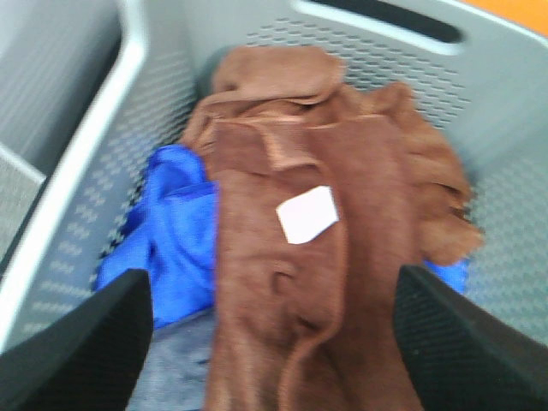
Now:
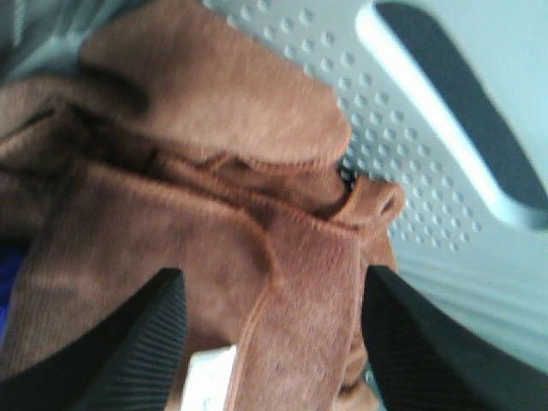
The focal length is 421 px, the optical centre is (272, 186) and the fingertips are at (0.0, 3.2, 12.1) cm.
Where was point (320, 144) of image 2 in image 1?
[325, 71]
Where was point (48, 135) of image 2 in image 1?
[217, 124]
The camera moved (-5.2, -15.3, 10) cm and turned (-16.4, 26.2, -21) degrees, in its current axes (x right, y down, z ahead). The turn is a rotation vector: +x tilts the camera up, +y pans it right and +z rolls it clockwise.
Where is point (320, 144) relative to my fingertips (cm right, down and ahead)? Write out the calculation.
In image 1: (325, 71)
Lens distortion: small
Without the rotation = (325, 71) rotated by (16.4, -26.2, 21) degrees = (195, -84)
Disparity in y = -84 - 144 = -228 px
Pixels from centre = -84 - 186 = -270 px
Depth = (focal length × move down - pixels from centre × move ahead) / disparity = (421 × (-15.3) - (-270) × 10) / (-228) = (-6441.3 - (-2700)) / (-228) = -3741.3 / (-228) = 16.4 cm
Right of the camera = (x - centre x) × depth / focal length = (320 - 272) × 16.4 / 421 = 1.9 cm
Down from the camera = (y - centre y) × depth / focal length = (144 - 186) × 16.4 / 421 = -1.6 cm
Offset = (right, down, depth) - fingertips = (1.9, -1.6, 16.4) - (0.0, 3.2, 12.1) = (1.9, -4.8, 4.3) cm
Would closing now pinch that exact spot? no
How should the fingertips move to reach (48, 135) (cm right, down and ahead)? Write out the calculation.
In image 1: (217, 124)
Lens distortion: small
Without the rotation = (217, 124) rotated by (16.4, -26.2, 21) degrees = (40, -96)
Disparity in y = -96 - 135 = -231 px
Pixels from centre = -96 - 186 = -282 px
Depth = (focal length × move down - pixels from centre × move ahead) / disparity = (421 × (-15.3) - (-282) × 10) / (-231) = (-6441.3 - (-2820)) / (-231) = -3621.3 / (-231) = 15.7 cm
Right of the camera ≈ -8.2 cm
Down from the camera ≈ -1.9 cm
Offset = (right, down, depth) - fingertips = (-8.2, -1.9, 15.7) - (0.0, 3.2, 12.1) = (-8.2, -5.1, 3.6) cm
Would closing now pinch that exact spot? no
